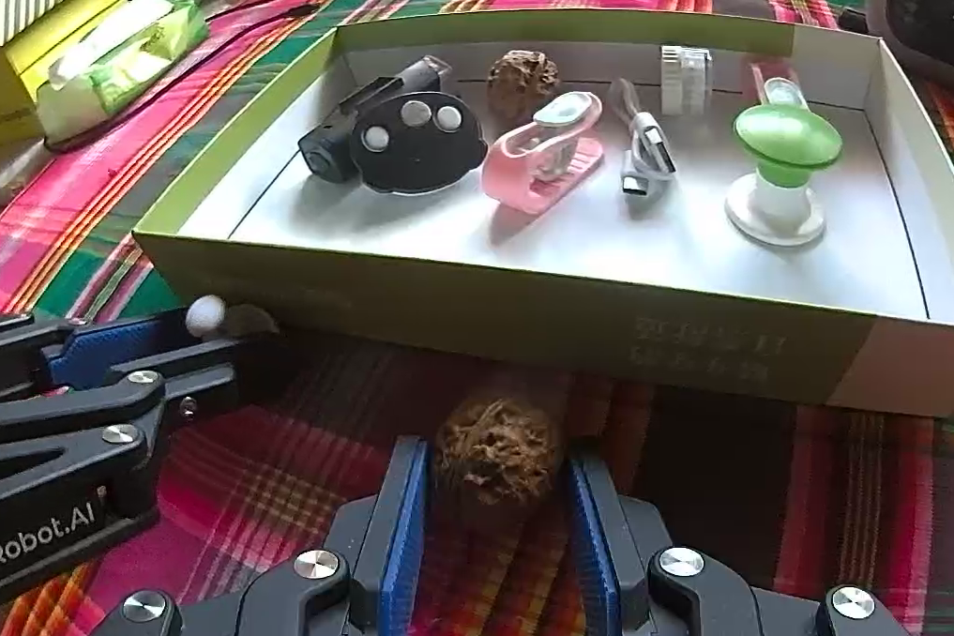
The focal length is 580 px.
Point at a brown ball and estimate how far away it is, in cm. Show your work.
Pixel: (496, 451)
Opposite edges: (493, 532), (500, 395)
Span in pixels = √((500 - 493)² + (532 - 395)²) = 137 px
Physical span ≈ 2.8 cm
Distance from the camera = focal length · physical span / span in pixels = 580 · 2.8 / 137 = 11.9 cm
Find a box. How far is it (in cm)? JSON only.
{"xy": [882, 316], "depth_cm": 9.6}
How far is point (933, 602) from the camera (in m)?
0.088
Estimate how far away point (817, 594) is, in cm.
9.8
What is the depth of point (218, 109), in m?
0.294
